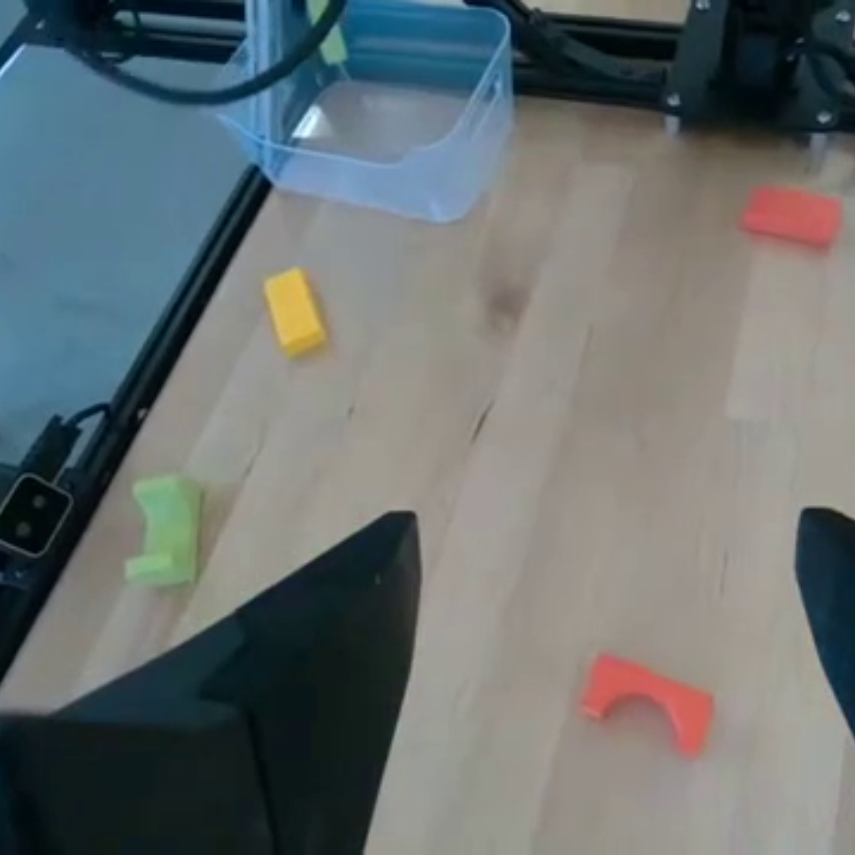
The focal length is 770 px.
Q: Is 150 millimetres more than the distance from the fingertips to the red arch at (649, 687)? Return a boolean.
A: false
